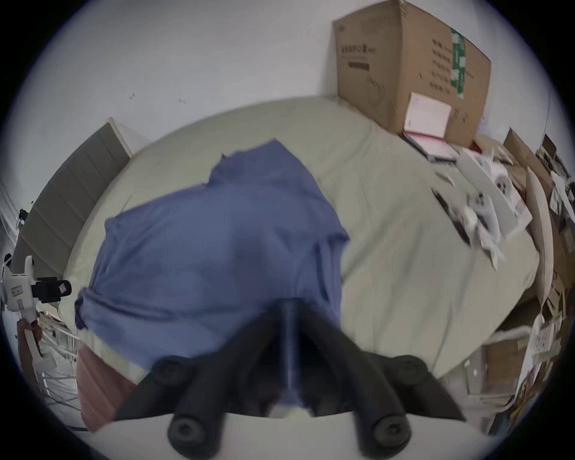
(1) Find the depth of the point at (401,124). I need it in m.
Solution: 0.414 meters.
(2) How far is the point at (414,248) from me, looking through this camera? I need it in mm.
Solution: 219 millimeters.
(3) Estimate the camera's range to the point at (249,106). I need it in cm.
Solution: 81.6 centimeters.
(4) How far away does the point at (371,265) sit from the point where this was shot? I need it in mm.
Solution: 218 millimeters.
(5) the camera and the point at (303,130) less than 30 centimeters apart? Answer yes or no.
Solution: No.
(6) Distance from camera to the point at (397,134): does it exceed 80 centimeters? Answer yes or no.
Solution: No.
